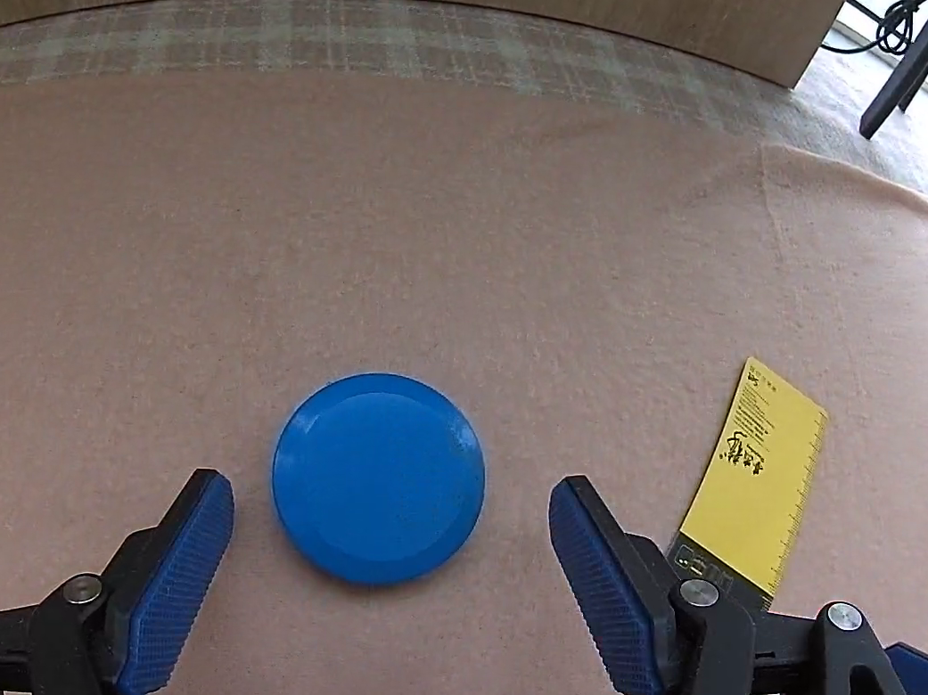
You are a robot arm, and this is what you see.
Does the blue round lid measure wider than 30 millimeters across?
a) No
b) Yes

b

